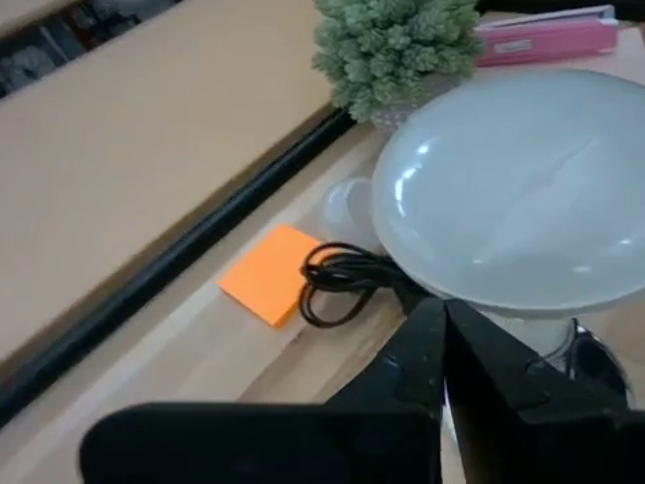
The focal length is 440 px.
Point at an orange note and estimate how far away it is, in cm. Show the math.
Pixel: (263, 280)
Edges: (248, 307), (301, 233)
Span in pixels = sqrt((301 - 248)^2 + (307 - 233)^2) = 91 px
Actual span ≈ 7.5 cm
Depth = focal length * actual span / span in pixels = 440 * 7.5 / 91 = 36.3 cm
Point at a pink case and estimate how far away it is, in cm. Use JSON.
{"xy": [571, 33], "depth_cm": 42.6}
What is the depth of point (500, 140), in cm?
13.4
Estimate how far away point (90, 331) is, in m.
0.343
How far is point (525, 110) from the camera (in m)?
0.140
